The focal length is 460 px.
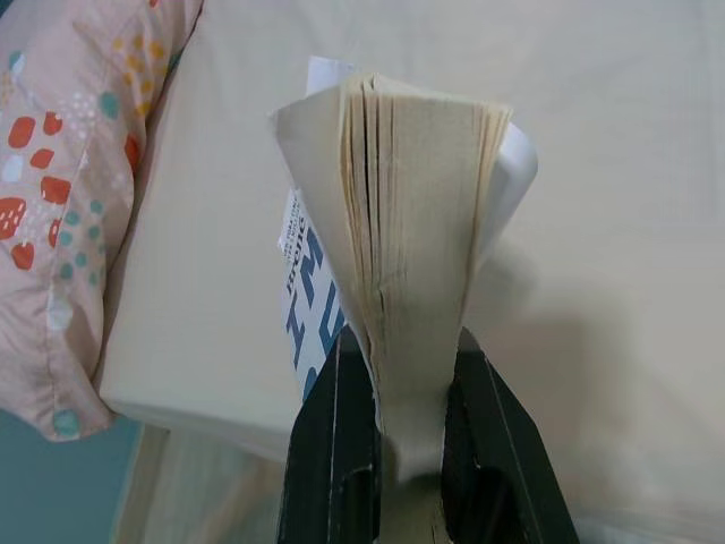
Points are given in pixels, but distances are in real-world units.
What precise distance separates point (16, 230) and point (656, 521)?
58.2 cm

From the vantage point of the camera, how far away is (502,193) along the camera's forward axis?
0.233 ft

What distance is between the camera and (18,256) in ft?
1.528

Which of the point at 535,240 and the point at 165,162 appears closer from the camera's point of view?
the point at 535,240

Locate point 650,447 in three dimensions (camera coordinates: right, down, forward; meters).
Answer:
(0.140, 0.088, 0.220)

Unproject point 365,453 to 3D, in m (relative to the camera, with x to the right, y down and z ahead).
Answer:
(0.000, 0.026, 0.062)

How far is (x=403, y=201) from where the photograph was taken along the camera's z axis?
0.066 meters

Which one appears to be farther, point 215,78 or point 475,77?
point 215,78

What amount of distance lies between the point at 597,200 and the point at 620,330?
7.7cm

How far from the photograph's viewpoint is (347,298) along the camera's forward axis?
7.0 centimetres

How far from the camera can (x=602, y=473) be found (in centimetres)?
22.8

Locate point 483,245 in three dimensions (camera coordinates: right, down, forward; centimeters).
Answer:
(1.8, -0.3, 6.9)

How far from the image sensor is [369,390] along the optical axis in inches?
2.74

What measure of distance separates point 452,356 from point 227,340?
1.180 feet

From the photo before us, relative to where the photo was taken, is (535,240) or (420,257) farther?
(535,240)

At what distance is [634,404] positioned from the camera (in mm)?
227

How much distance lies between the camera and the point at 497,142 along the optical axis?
0.067m

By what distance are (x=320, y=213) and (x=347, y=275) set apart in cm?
1.0

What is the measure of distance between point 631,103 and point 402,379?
0.280 meters

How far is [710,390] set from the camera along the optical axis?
0.696 feet

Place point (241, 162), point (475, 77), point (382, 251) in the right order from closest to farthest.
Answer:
1. point (382, 251)
2. point (475, 77)
3. point (241, 162)

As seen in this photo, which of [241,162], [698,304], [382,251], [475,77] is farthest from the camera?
[241,162]

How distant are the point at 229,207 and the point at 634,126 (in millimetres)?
354
